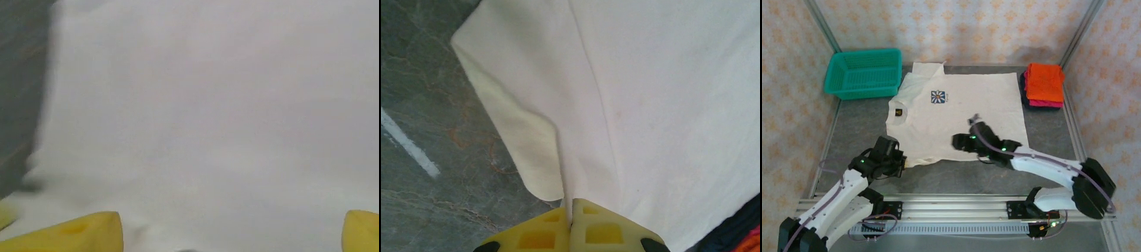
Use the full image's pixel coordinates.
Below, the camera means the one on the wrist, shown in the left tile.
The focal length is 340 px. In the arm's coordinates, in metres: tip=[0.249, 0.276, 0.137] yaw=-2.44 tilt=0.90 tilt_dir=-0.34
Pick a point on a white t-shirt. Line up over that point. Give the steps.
White t-shirt: at (279, 68)
Spot straight below the gripper: (346, 213)
Error right in the picture ≈ -0.036 m
Error up in the picture ≈ 0.096 m
Picture right, in the arm's axes = (cos(yaw), sin(yaw)) = (cos(-2.44), sin(-2.44)) = (-0.764, -0.645)
Picture up, in the arm's axes = (-sin(yaw), cos(yaw)) = (0.645, -0.764)
Move = error right * picture right + error up * picture up = -0.036 * (-0.764, -0.645) + 0.096 * (0.645, -0.764) = (0.089, -0.050) m
New position = tip + move = (0.249, 0.276) + (0.089, -0.050) = (0.338, 0.226) m
Length of the move = sqrt(0.089^2 + (-0.050)^2) = 0.102 m
Lined up already (within 0.02 m)? 0.102 >= 0.02, so no
